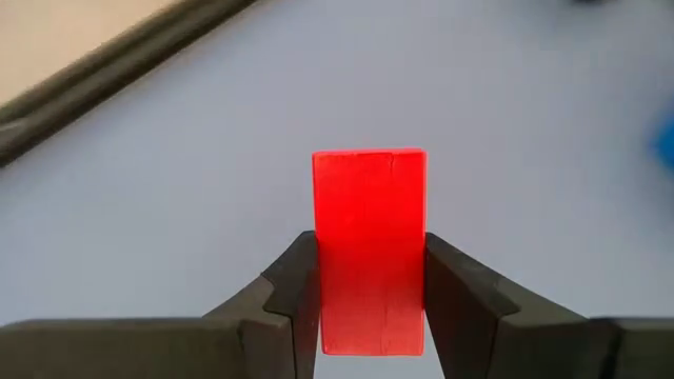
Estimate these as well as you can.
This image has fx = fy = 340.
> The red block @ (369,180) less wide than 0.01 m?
No.
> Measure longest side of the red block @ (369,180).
The actual length of the red block @ (369,180) is close to 0.059 m.
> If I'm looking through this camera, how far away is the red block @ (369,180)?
The picture puts the red block @ (369,180) at a depth of 0.091 m.
